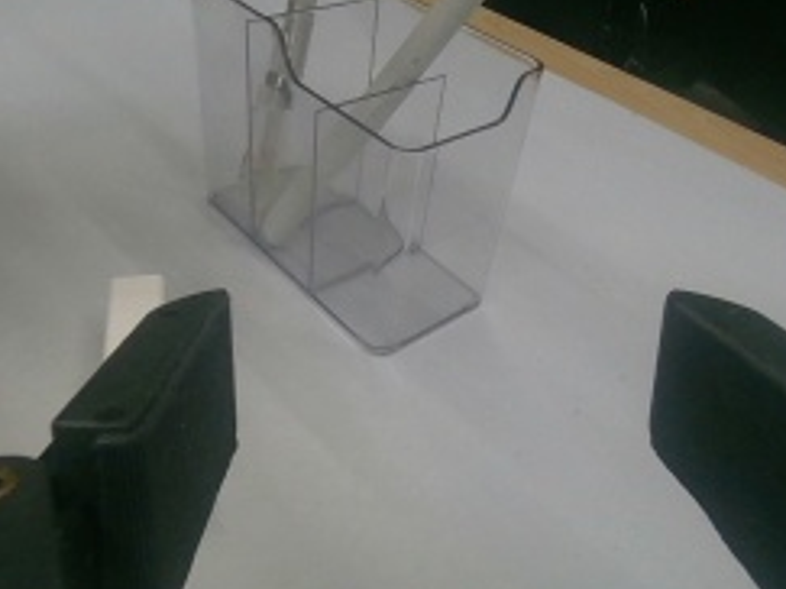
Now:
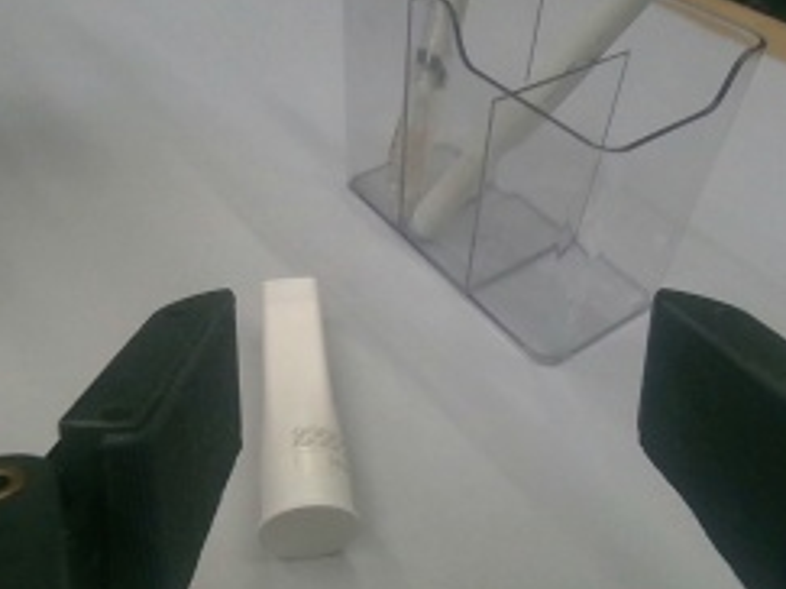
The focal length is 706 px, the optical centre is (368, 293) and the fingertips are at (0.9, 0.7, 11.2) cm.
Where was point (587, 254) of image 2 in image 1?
[417, 256]
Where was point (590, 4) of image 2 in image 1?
[414, 34]
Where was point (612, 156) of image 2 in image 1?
[411, 157]
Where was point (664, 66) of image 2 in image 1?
[471, 86]
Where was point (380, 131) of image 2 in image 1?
[233, 148]
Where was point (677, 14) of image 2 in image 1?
[479, 42]
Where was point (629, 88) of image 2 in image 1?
[447, 108]
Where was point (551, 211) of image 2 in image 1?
[385, 219]
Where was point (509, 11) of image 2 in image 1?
[348, 38]
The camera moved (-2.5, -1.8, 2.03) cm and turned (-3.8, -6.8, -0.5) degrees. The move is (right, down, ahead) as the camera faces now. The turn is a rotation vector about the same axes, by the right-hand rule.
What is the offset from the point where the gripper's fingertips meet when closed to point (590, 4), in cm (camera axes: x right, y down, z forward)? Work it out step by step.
In image 1: (414, 34)
Lens distortion: small
With the camera's turn undone = (414, 34) rotated by (3.8, 6.8, 0.5) degrees = (504, -24)
Parallax in x = 504 − 590 = -86 px
Pixels from centre = 504 − 368 = 136 px
Depth = (focal length × move right − pixels from centre × move ahead) ÷ parallax = (706 × (-2.5) − 136 × 2.03) ÷ (-86) = (-1765 − 276.08) ÷ (-86) = -2041.08 ÷ (-86) = 23.7 cm
Right of the camera = (x − centre x) × depth ÷ focal length = (590 − 368) × 23.7 ÷ 706 = 7.5 cm
Down from the camera = (y − centre y) × depth ÷ focal length = (4 − 293) × 23.7 ÷ 706 = -9.7 cm
Offset = (right, down, depth) − fingertips = (7.5, -9.7, 23.7) − (0.9, 0.7, 11.2) = (6.6, -10.4, 12.5) cm
Between the fingers? no
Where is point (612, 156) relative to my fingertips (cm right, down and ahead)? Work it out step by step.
In image 1: (411, 157)
Lens distortion: small
With the camera's turn undone = (411, 157) rotated by (3.8, 6.8, 0.5) degrees = (499, 106)
Parallax in x = 499 − 612 = -113 px
Pixels from centre = 499 − 368 = 131 px
Depth = (focal length × move right − pixels from centre × move ahead) ÷ parallax = (706 × (-2.5) − 131 × 2.03) ÷ (-113) = (-1765 − 265.93) ÷ (-113) = -2030.93 ÷ (-113) = 18.0 cm
Right of the camera = (x − centre x) × depth ÷ focal length = (612 − 368) × 18.0 ÷ 706 = 6.2 cm
Down from the camera = (y − centre y) × depth ÷ focal length = (156 − 293) × 18.0 ÷ 706 = -3.5 cm
Offset = (right, down, depth) − fingertips = (6.2, -3.5, 18.0) − (0.9, 0.7, 11.2) = (5.3, -4.2, 6.8) cm
Between the fingers? no
